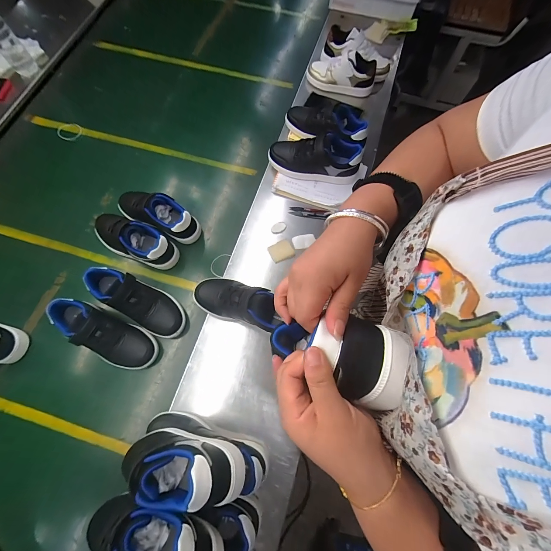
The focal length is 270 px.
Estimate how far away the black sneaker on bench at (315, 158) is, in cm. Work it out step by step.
Edges: (268, 150), (361, 161)
Real span: about 23.1 cm
Apparent span = sqrt((361 - 268)^2 + (161 - 150)^2) = 94 px
Distance = focal length * real span / apparent span = 270 * 23.1 / 94 = 66.4 cm
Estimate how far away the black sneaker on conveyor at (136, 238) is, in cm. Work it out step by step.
Edges: (94, 225), (179, 257)
Real span: about 21.4 cm
Apparent span = sqrt((179 - 94)^2 + (257 - 225)^2) = 91 px
Distance = focal length * real span / apparent span = 270 * 21.4 / 91 = 63.5 cm
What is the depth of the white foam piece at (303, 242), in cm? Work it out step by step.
Edges: (292, 243), (315, 239)
Real span: about 5.6 cm
Apparent span = sqrt((315 - 292)^2 + (243 - 239)^2) = 23 px
Distance = focal length * real span / apparent span = 270 * 5.6 / 23 = 65.7 cm
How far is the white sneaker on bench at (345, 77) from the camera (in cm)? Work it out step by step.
Edges: (309, 66), (375, 78)
Real span: about 19.0 cm
Apparent span = sqrt((375 - 309)^2 + (78 - 66)^2) = 67 px
Distance = focal length * real span / apparent span = 270 * 19.0 / 67 = 76.6 cm
